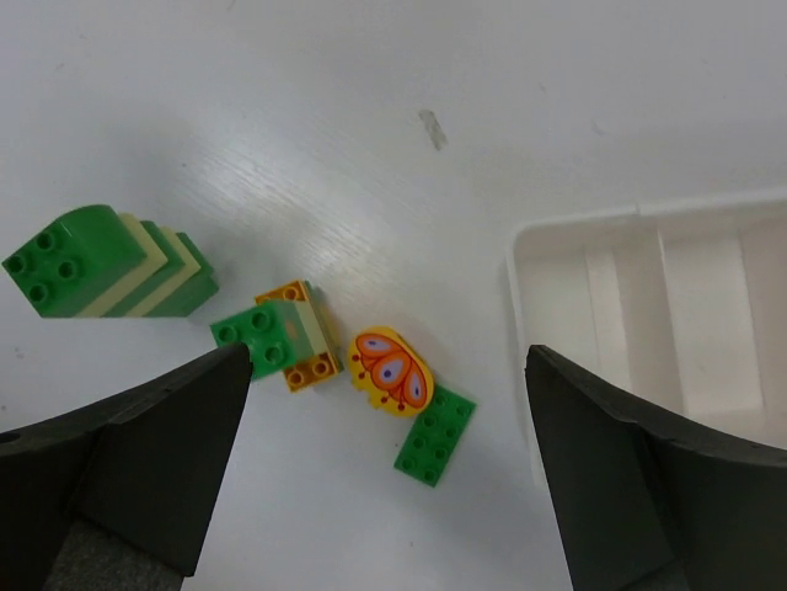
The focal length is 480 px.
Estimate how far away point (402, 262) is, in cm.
33.8
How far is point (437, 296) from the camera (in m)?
0.337
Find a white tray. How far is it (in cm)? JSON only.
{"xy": [662, 298], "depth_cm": 27.8}
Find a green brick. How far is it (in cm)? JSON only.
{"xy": [438, 427], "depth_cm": 32.4}
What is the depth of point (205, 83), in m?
0.347
